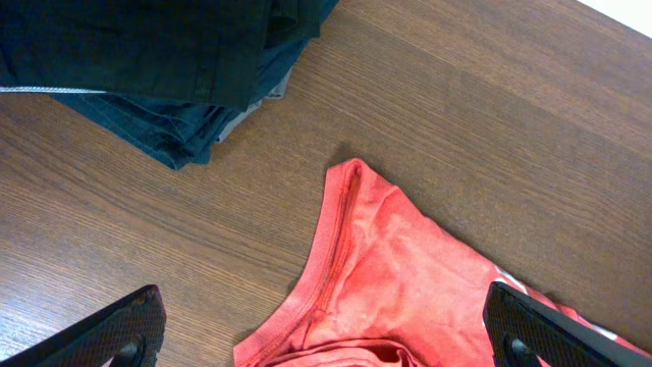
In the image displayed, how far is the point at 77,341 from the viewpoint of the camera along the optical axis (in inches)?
2.51

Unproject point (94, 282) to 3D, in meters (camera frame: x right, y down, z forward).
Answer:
(-0.196, 0.083, 0.276)

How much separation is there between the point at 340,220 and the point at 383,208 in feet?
0.134

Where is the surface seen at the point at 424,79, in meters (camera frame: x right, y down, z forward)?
(0.102, -0.110, 0.344)

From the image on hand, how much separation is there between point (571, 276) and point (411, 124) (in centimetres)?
23.0

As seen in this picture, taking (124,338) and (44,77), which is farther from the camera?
(44,77)

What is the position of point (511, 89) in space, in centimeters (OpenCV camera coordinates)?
(20.2, -10.4, 35.8)

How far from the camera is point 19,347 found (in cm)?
26.3

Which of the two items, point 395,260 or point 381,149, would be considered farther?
point 381,149

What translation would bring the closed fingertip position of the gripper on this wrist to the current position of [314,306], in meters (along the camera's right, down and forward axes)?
(-0.010, 0.074, 0.198)

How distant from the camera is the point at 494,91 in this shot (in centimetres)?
35.4

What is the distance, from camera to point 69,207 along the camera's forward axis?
11.04 inches

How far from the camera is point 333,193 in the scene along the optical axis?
31.0 cm

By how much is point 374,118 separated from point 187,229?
204 millimetres

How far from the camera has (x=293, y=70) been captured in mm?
325

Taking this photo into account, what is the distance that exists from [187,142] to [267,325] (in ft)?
0.562

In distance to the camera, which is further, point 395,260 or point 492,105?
point 492,105

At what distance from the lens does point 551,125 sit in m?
0.360

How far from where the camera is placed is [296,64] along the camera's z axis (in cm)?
32.6

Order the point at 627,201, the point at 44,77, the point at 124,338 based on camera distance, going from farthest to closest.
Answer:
the point at 627,201 > the point at 44,77 > the point at 124,338

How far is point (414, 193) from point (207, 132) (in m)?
0.199

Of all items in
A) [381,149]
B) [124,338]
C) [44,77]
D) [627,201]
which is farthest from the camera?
[627,201]

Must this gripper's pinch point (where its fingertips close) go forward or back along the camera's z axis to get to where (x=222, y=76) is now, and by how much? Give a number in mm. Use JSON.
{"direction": "forward", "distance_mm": 150}

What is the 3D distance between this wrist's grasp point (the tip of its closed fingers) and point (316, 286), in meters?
0.209

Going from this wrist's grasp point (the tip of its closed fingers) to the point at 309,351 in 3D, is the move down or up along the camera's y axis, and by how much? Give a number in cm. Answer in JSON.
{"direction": "down", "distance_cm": 11.1}

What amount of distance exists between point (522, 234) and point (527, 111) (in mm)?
134

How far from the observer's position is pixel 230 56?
24.6cm
